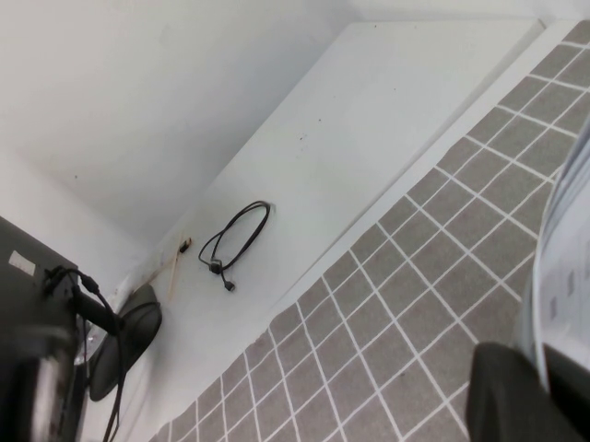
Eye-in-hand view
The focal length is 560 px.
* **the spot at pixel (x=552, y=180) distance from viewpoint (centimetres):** 41.7
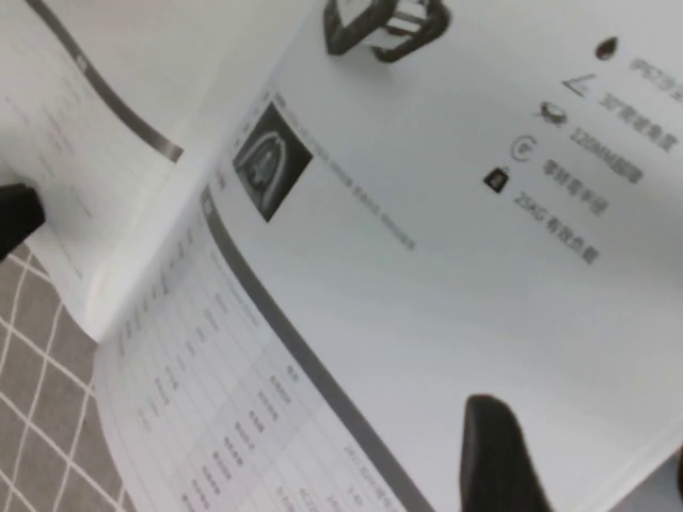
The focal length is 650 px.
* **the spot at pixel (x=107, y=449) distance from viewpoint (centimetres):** 32.3
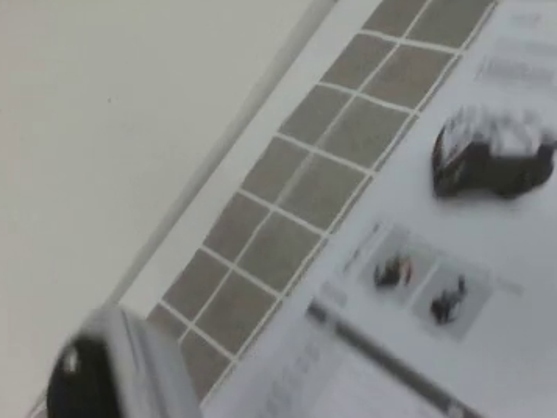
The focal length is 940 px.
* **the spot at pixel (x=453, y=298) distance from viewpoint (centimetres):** 40.1
